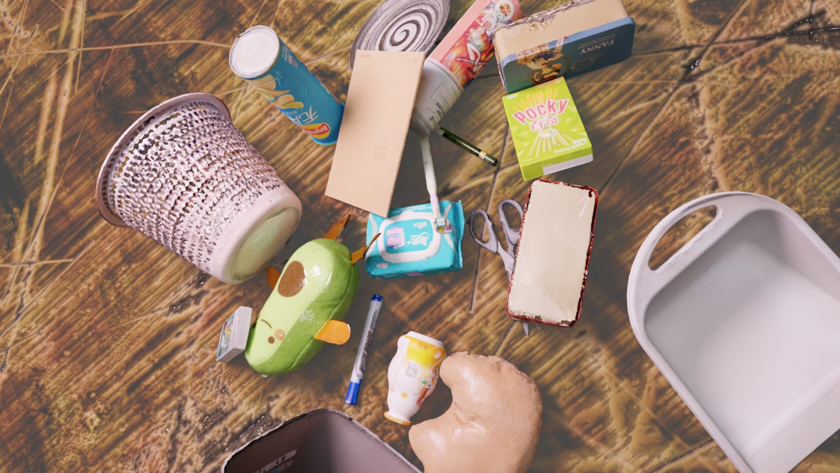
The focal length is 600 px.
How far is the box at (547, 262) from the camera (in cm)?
71.5
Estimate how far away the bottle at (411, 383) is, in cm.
74.0
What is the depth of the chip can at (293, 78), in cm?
81.0
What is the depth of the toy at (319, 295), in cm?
78.0
